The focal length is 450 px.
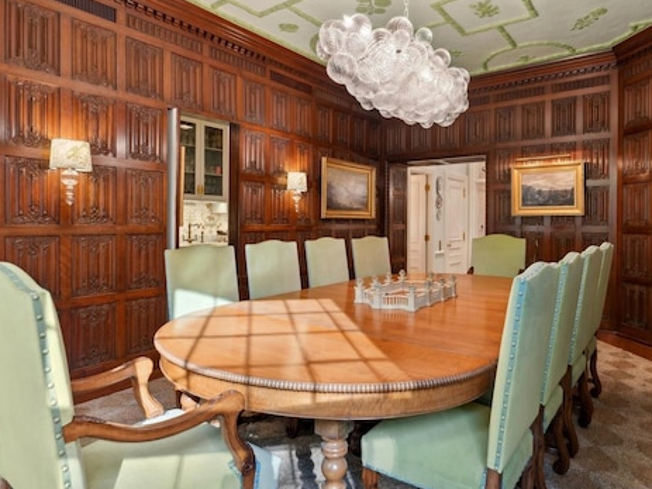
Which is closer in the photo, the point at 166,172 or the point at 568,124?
the point at 166,172

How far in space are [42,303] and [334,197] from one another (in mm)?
4612

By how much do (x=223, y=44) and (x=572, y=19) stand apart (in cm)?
327

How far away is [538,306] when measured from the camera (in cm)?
137

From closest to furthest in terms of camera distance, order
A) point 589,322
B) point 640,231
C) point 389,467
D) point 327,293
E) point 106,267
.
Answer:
point 389,467 < point 589,322 < point 327,293 < point 106,267 < point 640,231

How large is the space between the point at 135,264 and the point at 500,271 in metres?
3.41

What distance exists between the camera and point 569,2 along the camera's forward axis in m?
3.56

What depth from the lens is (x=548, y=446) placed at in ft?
7.79

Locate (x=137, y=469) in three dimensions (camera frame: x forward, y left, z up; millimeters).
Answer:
(1371, 525, -636)

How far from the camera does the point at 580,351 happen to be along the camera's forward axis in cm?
235

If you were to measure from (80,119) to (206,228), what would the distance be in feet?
5.68

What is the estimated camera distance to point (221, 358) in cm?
166

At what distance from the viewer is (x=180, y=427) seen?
4.36 ft

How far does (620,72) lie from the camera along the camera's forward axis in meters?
4.57

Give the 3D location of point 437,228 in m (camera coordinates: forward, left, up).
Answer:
(8.43, -2.14, 0.30)

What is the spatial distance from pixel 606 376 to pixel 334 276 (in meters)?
2.37

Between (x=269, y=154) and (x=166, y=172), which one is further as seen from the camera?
(x=269, y=154)

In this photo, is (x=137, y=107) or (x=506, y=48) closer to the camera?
(x=137, y=107)

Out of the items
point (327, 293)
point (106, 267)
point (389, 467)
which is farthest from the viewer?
point (106, 267)

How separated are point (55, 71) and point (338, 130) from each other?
3146mm

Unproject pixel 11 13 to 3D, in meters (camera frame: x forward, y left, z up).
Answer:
(3.11, 2.01, 1.50)

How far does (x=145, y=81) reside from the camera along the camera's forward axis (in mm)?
3816

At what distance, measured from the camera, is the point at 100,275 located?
361 cm
